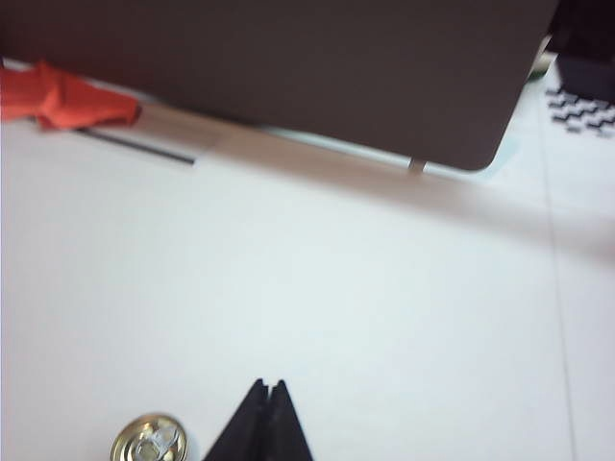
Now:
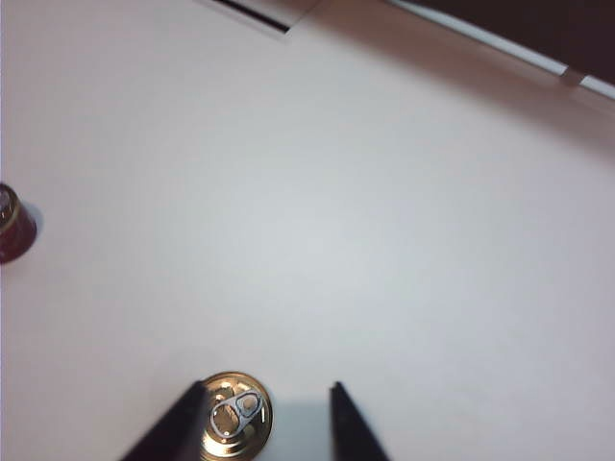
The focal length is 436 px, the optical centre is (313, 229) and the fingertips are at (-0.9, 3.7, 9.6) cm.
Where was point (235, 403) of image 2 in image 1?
[155, 438]
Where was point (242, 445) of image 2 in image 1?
out of view
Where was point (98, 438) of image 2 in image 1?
out of view
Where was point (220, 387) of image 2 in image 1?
[143, 428]
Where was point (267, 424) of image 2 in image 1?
[182, 451]
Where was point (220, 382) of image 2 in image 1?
[143, 424]
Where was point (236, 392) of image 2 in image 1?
[157, 429]
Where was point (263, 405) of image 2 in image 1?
[179, 436]
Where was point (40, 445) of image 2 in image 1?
out of view
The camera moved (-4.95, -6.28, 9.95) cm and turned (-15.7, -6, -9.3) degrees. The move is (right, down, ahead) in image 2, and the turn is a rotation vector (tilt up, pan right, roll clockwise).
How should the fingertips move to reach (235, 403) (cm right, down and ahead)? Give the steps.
Match in image 1: (155, 438)
Lens distortion: small
Without the rotation = (155, 438) rotated by (15.7, 6, 9.3) degrees = (196, 280)
Disparity in y = 280 - 403 = -123 px
Pixels from centre = 280 - 229 = 51 px
Depth = (focal length * move down - pixels from centre * move ahead) / disparity = (436 * (-6.28) - 51 * 9.95) / (-123) = (-2738.08 - 507.45) / (-123) = -3245.53 / (-123) = 26.4 cm
Right of the camera = (x - centre x) * depth / focal length = (235 - 313) * 26.4 / 436 = -4.7 cm
Down from the camera = (y - centre y) * depth / focal length = (403 - 229) * 26.4 / 436 = 10.5 cm
From the fingertips = (right, down, depth) - fingertips = (-4.7, 10.5, 26.4) - (-0.9, 3.7, 9.6) = (-3.8, 6.8, 16.8) cm
Between the fingers? no
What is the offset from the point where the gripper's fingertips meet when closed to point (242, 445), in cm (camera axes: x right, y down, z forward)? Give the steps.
Match in image 1: out of view, so can't triangulate
Estimated depth: about 25.5 cm
Right of the camera = (x - centre x) * depth / focal length = (242 - 313) * 25.5 / 436 = -4.2 cm
Down from the camera = (y - centre y) * depth / focal length = (445 - 229) * 25.5 / 436 = 12.6 cm
From the fingertips = (right, down, depth) - fingertips = (-4.2, 12.6, 25.5) - (-0.9, 3.7, 9.6) = (-3.3, 8.9, 15.9) cm
Between the fingers? no
